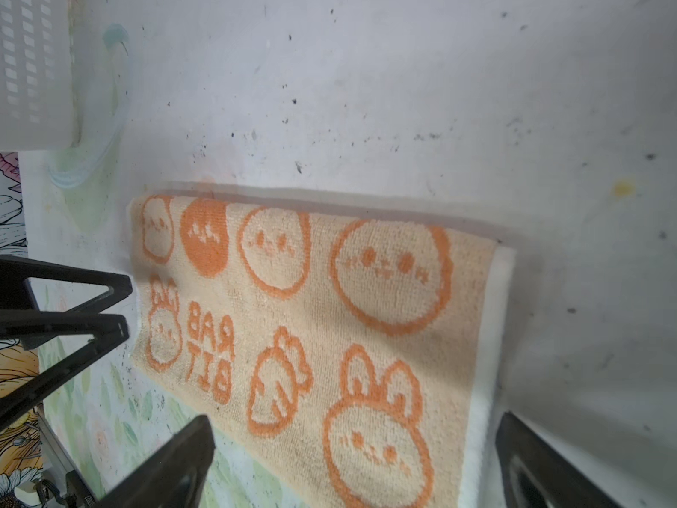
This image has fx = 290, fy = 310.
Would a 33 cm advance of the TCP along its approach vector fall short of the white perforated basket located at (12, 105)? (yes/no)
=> No.
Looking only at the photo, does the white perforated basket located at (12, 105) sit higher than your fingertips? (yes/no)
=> Yes.
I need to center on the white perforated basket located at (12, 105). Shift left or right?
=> Left.
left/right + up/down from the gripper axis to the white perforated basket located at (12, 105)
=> Left by 30.2 cm, up by 9.2 cm.
